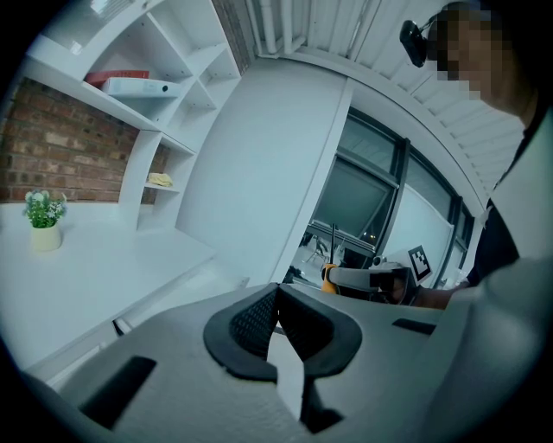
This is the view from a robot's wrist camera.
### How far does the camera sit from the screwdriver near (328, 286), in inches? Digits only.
6.8

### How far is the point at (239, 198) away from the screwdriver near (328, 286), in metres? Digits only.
0.938

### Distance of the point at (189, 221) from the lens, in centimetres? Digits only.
103.1

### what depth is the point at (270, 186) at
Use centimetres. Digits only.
98.6

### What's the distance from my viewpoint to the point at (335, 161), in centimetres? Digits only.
126.8

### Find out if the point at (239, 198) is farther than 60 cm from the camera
Yes

